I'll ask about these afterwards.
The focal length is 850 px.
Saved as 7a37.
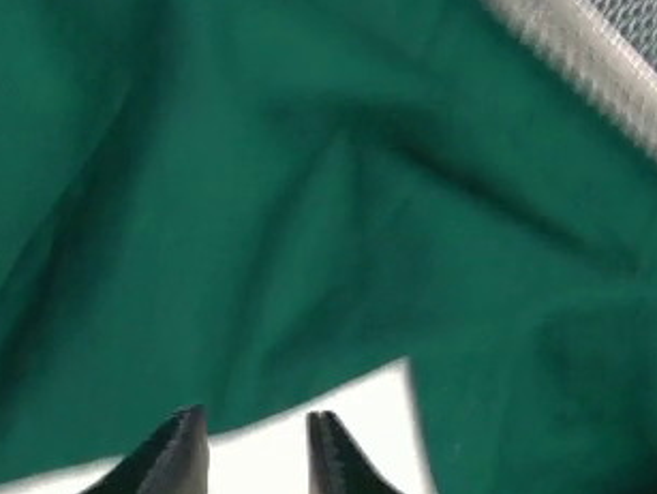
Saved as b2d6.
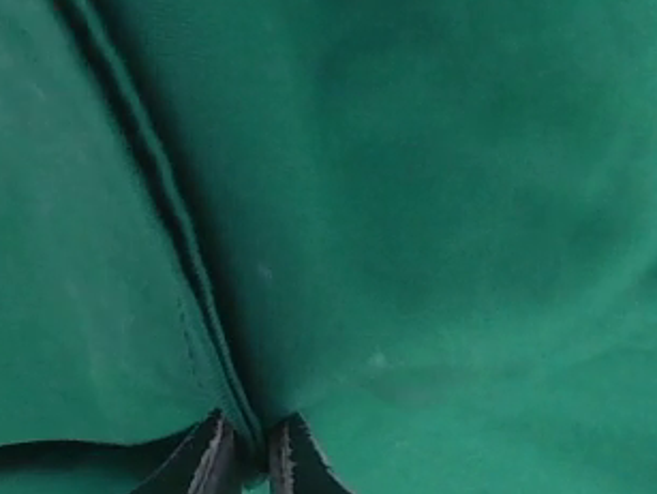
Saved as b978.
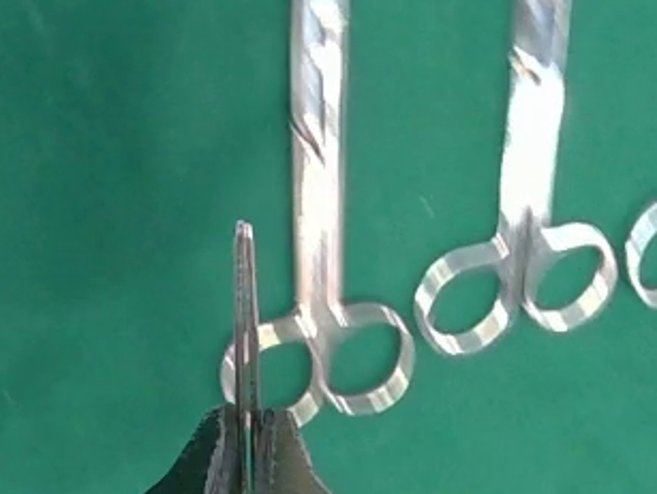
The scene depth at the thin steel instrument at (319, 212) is 18.8 centimetres.
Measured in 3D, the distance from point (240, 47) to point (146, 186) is 3.3 centimetres.
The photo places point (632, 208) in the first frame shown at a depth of 45.8 centimetres.
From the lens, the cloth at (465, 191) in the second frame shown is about 22.5 centimetres away.
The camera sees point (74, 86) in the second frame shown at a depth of 17.2 centimetres.
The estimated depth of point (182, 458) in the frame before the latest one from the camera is 11.2 centimetres.
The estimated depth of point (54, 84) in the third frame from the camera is 15.6 centimetres.
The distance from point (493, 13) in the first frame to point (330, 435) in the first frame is 30.5 centimetres.
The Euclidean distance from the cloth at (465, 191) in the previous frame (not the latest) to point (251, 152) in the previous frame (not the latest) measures 6.4 centimetres.
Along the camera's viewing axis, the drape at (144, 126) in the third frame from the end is 34.0 centimetres out.
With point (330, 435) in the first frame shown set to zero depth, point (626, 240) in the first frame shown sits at 33.4 centimetres.
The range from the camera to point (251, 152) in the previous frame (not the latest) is 19.0 centimetres.
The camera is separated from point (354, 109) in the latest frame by 18.1 centimetres.
